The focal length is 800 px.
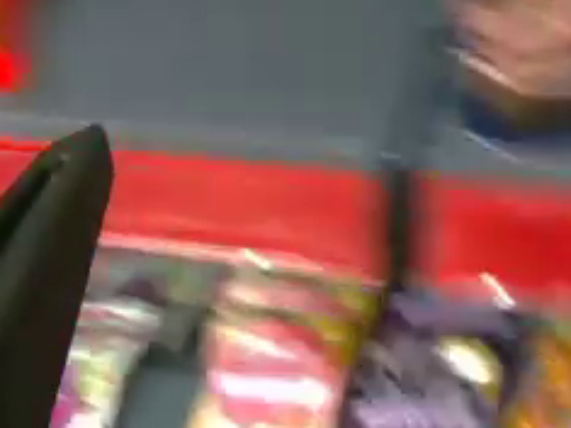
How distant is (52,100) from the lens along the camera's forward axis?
0.328m

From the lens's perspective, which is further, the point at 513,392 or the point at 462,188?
the point at 513,392

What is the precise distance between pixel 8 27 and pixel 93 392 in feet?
1.378

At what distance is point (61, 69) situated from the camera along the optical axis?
0.342 meters

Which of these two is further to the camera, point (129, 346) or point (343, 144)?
point (129, 346)

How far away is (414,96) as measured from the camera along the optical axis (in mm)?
295

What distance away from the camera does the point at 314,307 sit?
68.7 cm

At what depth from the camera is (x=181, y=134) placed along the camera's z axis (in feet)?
0.988

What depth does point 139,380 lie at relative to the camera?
0.725 meters

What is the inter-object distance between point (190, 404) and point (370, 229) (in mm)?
460

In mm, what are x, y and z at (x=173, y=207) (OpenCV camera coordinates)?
(-42, -2, 307)

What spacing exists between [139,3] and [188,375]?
425 millimetres

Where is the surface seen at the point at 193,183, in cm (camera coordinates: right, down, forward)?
(-3.4, -1.1, 30.0)

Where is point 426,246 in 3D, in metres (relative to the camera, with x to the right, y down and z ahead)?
(0.049, 0.012, 0.275)

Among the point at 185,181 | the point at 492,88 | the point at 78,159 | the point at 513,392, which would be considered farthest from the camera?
the point at 513,392

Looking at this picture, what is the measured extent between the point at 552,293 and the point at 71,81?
20.8 centimetres

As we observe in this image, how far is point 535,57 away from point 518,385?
44.1 cm

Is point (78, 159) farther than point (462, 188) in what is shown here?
No

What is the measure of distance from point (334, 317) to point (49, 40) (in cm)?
38.6

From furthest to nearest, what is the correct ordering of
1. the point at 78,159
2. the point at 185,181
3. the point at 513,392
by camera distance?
the point at 513,392 → the point at 185,181 → the point at 78,159

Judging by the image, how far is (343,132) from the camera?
0.942ft

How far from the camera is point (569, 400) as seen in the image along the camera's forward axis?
594 mm

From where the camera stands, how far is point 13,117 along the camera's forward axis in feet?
1.070
